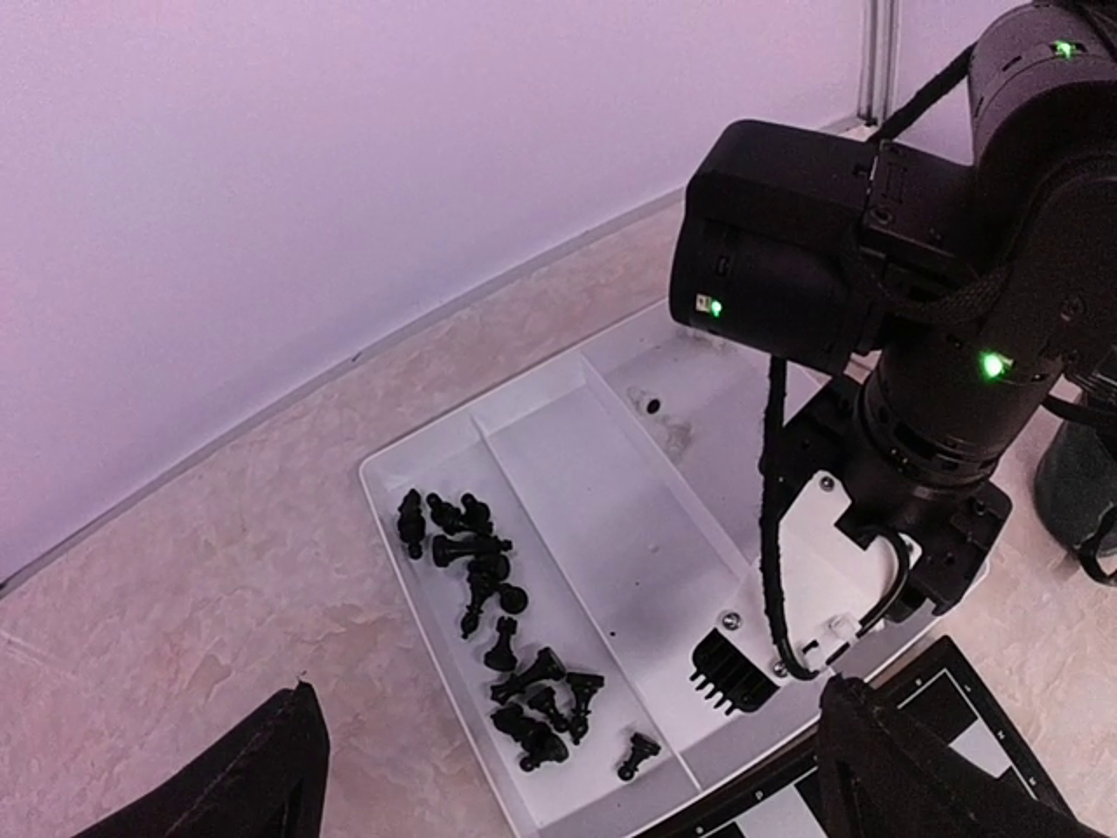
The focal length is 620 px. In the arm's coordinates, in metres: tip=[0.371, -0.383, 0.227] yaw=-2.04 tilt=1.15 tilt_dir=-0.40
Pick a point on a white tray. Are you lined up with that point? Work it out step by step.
White tray: pixel (625, 507)
Spot straight below the gripper: (643, 800)
Error right in the picture ≈ 0.003 m
Error up in the picture ≈ 0.166 m
Picture right, in the arm's axes = (cos(yaw), sin(yaw)) = (cos(-2.04), sin(-2.04)) = (-0.452, -0.892)
Picture up, in the arm's axes = (-sin(yaw), cos(yaw)) = (0.892, -0.452)
Move = error right · picture right + error up · picture up = 0.003 · (-0.452, -0.892) + 0.166 · (0.892, -0.452) = (0.147, -0.078) m
Goal = tip + move = (0.371, -0.383) + (0.147, -0.078) = (0.518, -0.461) m
Length of the move = √(0.147² + (-0.078)²) = 0.166 m
Lined up (within 0.02 m)? 0.166 ≥ 0.02, so no
